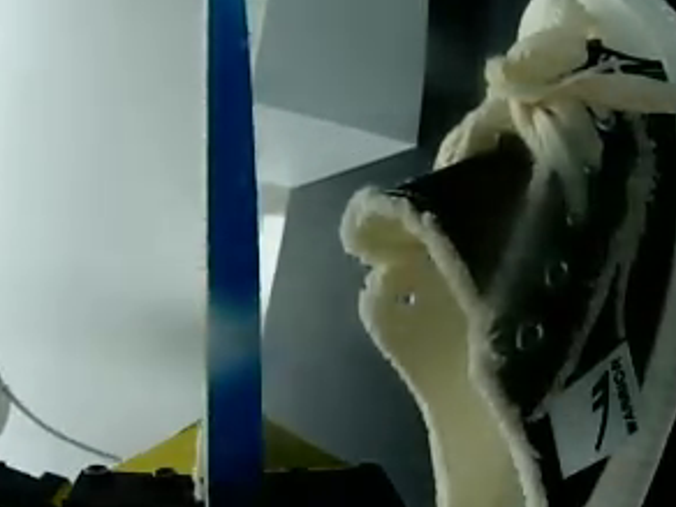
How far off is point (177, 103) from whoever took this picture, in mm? about 1474 mm
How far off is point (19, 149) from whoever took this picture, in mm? about 1309 mm
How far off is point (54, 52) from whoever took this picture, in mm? about 1315 mm
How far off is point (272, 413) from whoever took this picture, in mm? about 650 mm
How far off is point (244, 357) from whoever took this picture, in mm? about 73 mm
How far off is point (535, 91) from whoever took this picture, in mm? about 135 mm
